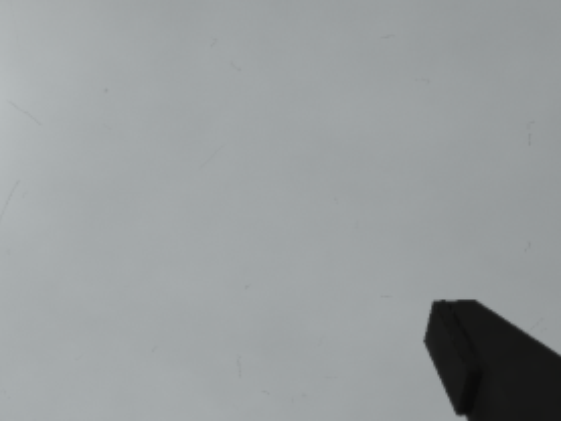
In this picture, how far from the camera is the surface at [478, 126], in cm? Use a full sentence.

The range from the camera to the surface at [478, 126] is 28.0 cm.

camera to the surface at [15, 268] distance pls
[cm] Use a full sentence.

The camera is separated from the surface at [15, 268] by 29.5 cm.

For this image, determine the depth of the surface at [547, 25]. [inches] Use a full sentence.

The camera sees the surface at [547, 25] at a depth of 10.3 in.

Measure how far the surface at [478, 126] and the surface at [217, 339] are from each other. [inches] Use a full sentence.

The Euclidean distance from the surface at [478, 126] to the surface at [217, 339] measures 5.0 in.

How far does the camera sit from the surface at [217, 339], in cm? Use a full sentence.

From the lens, the surface at [217, 339] is about 32.2 cm away.

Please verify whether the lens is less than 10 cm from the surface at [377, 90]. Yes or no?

No.

